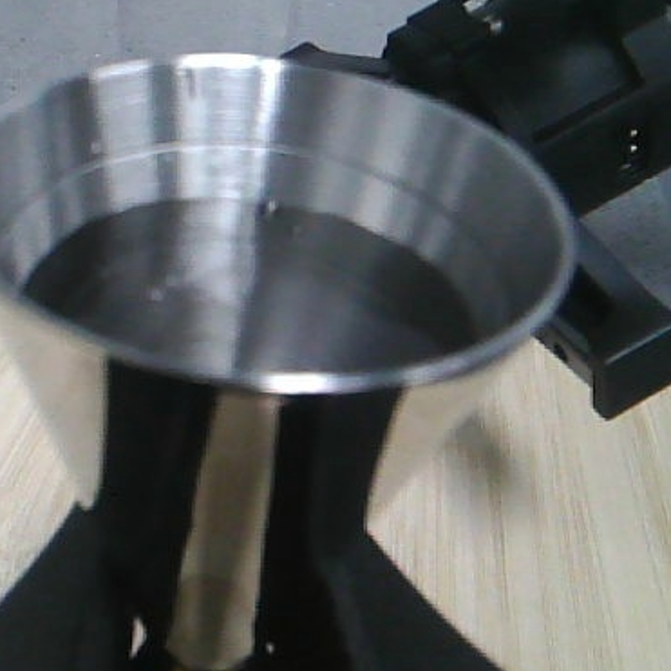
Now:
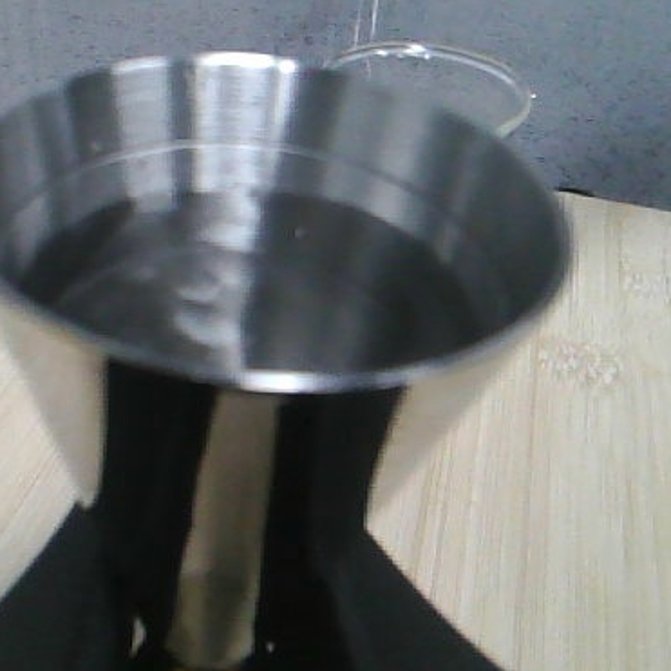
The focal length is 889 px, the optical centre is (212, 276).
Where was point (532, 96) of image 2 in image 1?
hidden
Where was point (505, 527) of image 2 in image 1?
hidden
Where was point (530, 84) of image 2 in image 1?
hidden
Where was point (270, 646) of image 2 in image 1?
on the gripper
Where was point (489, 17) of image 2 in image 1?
hidden
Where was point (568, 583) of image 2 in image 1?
hidden
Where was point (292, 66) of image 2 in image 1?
moved
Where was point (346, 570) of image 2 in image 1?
on the gripper
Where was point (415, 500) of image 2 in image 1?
hidden
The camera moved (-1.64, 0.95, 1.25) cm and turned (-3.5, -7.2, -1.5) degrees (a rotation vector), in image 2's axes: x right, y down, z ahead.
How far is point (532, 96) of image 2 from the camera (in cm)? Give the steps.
Same point in image 1: hidden, so can't triangulate
Estimated depth ≈ 38.9 cm
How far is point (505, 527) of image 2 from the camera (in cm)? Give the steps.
Same point in image 1: hidden, so can't triangulate
Estimated depth ≈ 18.4 cm
